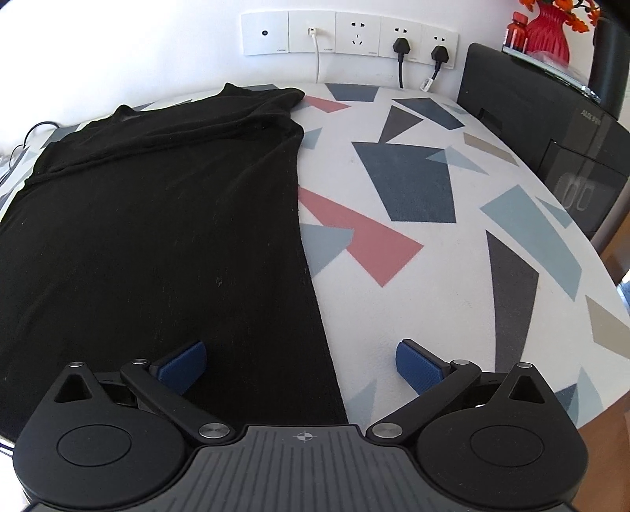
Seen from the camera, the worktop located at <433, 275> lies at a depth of 188 mm.
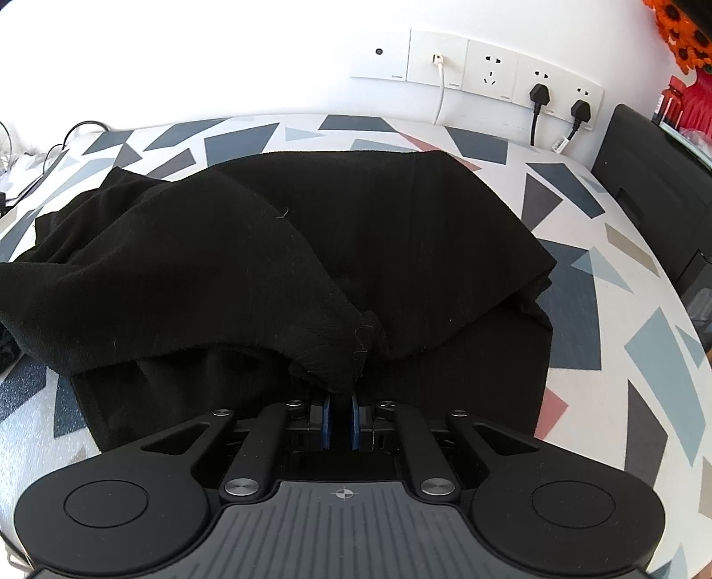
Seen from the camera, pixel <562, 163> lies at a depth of 427 mm.
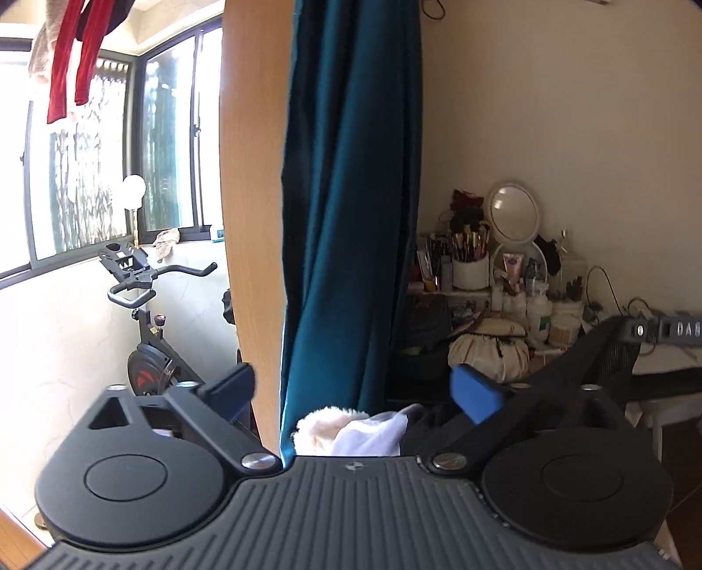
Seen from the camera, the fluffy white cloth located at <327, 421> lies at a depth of 493 mm.
